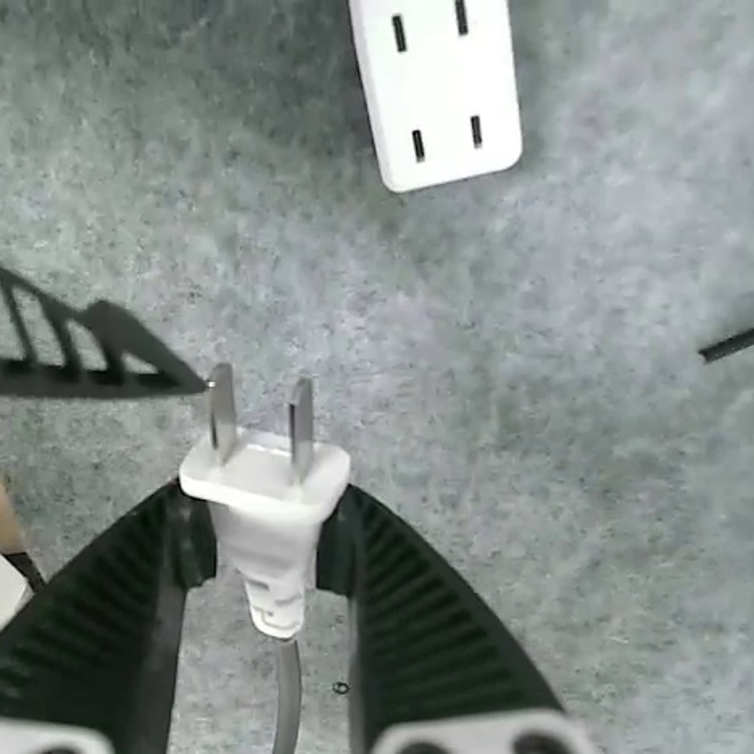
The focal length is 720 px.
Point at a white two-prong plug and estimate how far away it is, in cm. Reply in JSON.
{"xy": [263, 485], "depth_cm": 10.7}
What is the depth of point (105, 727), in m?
0.074
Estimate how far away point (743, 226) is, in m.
0.169
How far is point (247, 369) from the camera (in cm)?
20.3
